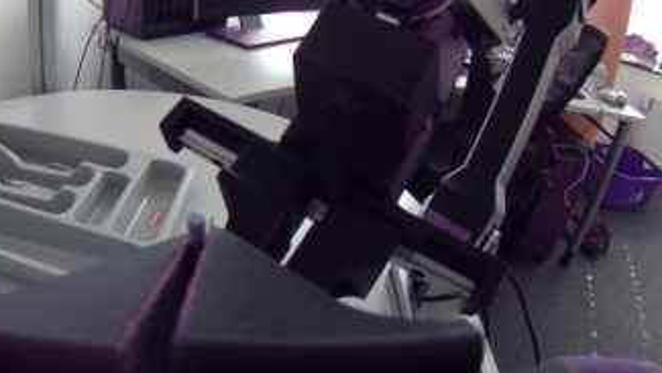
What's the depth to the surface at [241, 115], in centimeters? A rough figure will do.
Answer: 93 cm.
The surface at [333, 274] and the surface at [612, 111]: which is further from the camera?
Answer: The surface at [612, 111].
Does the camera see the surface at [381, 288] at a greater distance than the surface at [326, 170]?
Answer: Yep.
